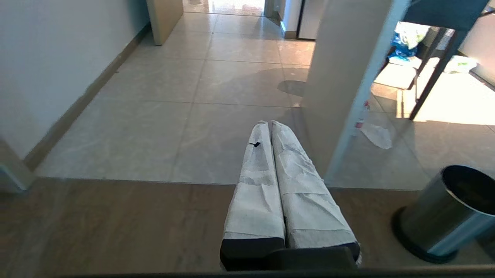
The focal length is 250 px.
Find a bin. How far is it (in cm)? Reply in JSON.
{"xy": [439, 223], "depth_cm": 80.2}
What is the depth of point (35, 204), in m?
0.966
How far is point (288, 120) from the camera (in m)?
1.447
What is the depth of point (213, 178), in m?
1.112
